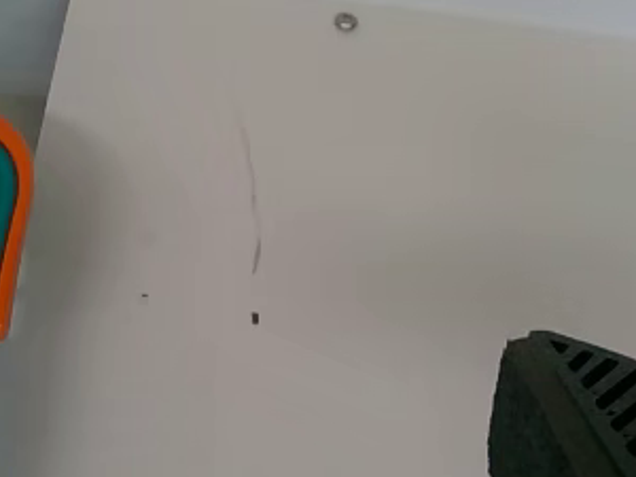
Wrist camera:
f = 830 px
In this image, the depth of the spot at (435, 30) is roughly 54 cm.
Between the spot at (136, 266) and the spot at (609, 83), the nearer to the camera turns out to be the spot at (136, 266).
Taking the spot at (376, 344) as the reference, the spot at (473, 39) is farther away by 11 cm.
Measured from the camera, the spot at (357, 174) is 48 cm away.
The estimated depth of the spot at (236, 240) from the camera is 44 cm.
